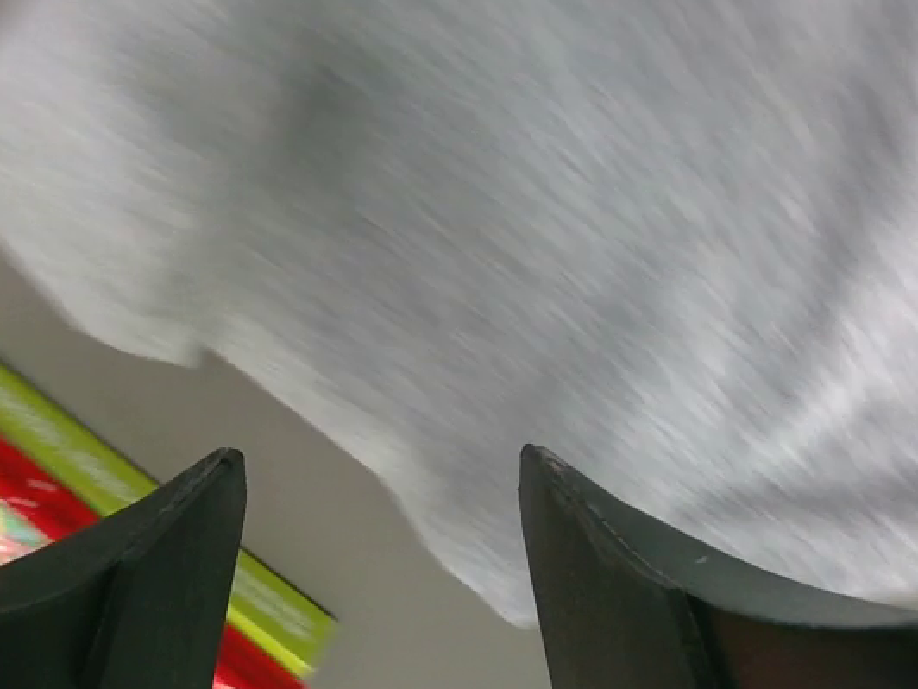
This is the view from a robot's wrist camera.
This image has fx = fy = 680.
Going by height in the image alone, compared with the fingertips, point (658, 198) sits higher.
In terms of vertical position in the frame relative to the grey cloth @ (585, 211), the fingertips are further down.
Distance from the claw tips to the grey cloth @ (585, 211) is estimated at 73 millimetres.
